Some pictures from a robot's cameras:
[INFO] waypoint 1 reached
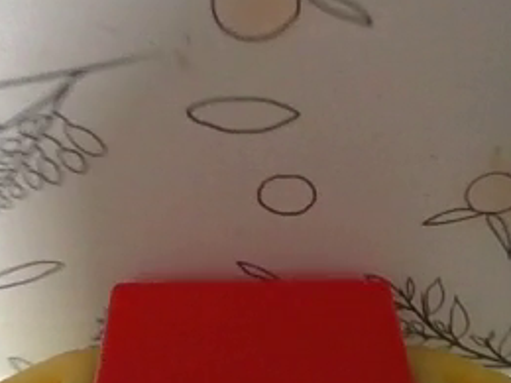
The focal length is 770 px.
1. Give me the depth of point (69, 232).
0.088 metres
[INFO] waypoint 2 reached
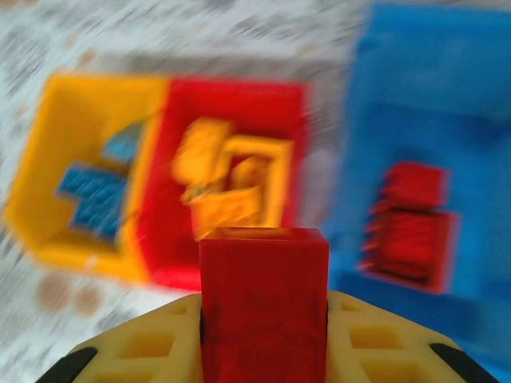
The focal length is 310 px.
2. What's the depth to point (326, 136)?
0.314 metres
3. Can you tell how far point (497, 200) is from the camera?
0.268 metres
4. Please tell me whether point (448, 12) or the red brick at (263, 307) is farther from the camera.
point (448, 12)
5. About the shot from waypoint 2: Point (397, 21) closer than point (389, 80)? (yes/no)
yes
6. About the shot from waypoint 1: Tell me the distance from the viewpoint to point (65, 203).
0.086 metres
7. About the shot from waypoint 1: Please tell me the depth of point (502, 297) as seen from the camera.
0.095 metres
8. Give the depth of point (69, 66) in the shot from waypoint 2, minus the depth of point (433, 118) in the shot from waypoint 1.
0.303 metres
